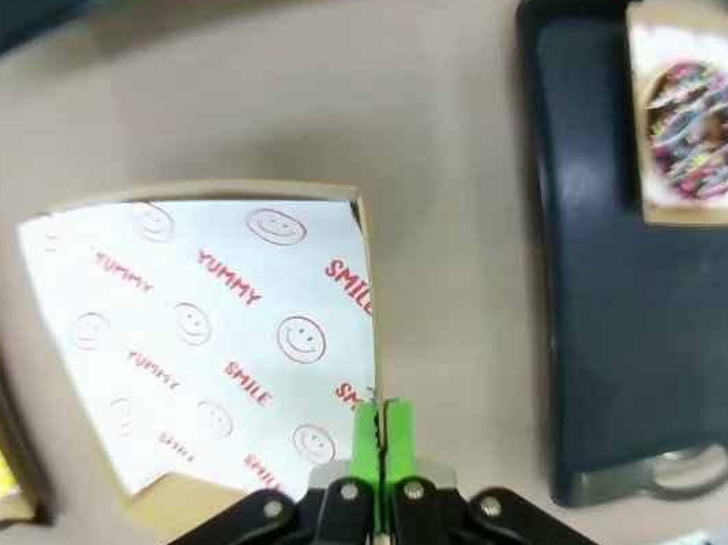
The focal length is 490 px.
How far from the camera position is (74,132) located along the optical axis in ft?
1.11

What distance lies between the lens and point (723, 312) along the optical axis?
1.070ft

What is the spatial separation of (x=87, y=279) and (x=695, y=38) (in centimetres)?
39.5

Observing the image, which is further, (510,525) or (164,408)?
(164,408)

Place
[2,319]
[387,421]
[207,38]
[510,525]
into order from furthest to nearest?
[2,319] → [207,38] → [387,421] → [510,525]

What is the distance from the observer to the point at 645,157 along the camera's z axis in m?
0.28

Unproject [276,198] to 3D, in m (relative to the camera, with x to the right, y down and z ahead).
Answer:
(-0.025, -0.021, 0.136)

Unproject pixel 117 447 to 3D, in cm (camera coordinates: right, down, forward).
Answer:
(-10.4, 7.2, 18.1)

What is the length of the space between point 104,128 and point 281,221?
285mm

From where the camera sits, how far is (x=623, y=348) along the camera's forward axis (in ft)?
1.11

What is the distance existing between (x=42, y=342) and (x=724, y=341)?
0.60 meters

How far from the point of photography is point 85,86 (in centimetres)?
32.9

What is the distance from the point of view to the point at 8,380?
395mm

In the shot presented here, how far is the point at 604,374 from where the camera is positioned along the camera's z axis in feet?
1.13

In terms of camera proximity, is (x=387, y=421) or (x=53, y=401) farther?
(x=53, y=401)

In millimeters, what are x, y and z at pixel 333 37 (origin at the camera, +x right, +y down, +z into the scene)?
(-21, -161, 313)

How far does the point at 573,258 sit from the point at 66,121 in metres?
0.40

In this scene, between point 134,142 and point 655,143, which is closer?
point 655,143

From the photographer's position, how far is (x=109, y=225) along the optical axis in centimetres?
15.0

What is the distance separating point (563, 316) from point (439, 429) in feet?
0.43

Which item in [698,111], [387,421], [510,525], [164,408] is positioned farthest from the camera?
[698,111]

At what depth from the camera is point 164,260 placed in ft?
0.49

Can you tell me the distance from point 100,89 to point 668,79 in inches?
16.01
